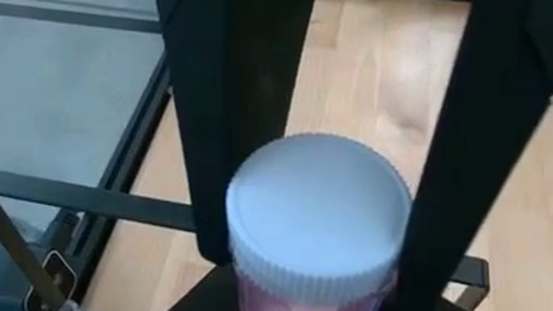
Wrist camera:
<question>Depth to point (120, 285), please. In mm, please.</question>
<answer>approx. 357 mm</answer>
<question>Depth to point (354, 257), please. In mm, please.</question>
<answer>approx. 68 mm</answer>
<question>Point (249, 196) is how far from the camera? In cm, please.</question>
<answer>approx. 7.4 cm</answer>
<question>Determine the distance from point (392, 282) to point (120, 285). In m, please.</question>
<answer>approx. 0.323 m</answer>
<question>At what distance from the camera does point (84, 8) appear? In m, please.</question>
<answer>approx. 1.840 m</answer>
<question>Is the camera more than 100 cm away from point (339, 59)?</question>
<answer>no</answer>
